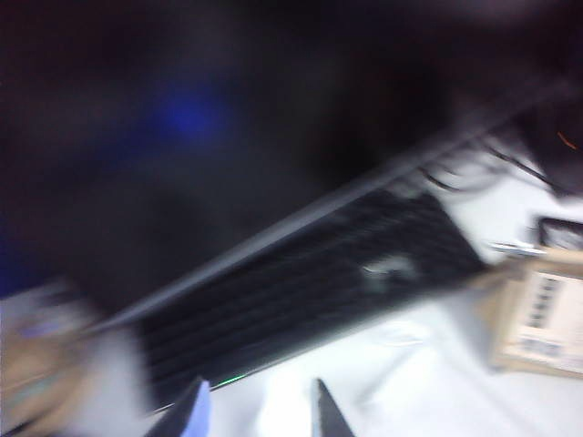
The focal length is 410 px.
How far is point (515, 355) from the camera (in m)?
0.445
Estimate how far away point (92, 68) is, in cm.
23.9
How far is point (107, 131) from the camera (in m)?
0.269
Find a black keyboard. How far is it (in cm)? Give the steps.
Pixel: (385, 249)
Opposite edges: (146, 359), (449, 220)
Size in pixels = √((449 − 146)² + (359 − 220)²) = 333 px
Real size ≈ 40.9 cm
Distance = focal length × real size ÷ size in pixels = 410 × 40.9 ÷ 333 = 50.4 cm
